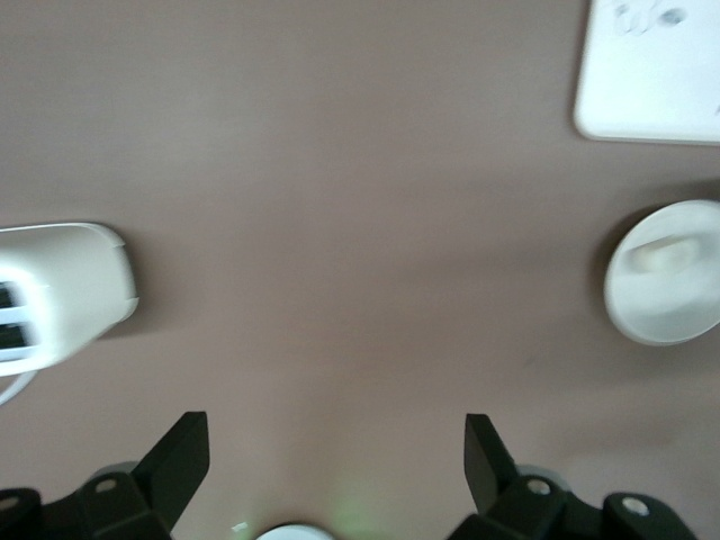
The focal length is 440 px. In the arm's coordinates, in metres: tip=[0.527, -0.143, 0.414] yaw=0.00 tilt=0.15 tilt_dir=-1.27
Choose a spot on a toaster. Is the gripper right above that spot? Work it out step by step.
Toaster: at (56, 291)
Going straight down, the gripper lands at: (340, 247)
Error right in the picture ≈ -0.278 m
Error up in the picture ≈ -0.009 m
Picture right, in the arm's axes = (cos(yaw), sin(yaw)) = (cos(0.00), sin(0.00)) = (1.000, 0.000)
Picture up, in the arm's axes = (-sin(yaw), cos(yaw)) = (0.000, 1.000)
Move = error right × picture right + error up × picture up = -0.278 × (1.000, 0.000) + (-0.009) × (0.000, 1.000) = (-0.278, -0.009) m
Goal = tip + move = (0.527, -0.143) + (-0.278, -0.009) = (0.249, -0.152) m
Distance to move = √((-0.278)² + (-0.009)²) = 0.278 m
Lined up (within 0.02 m)? 0.278 ≥ 0.02, so no
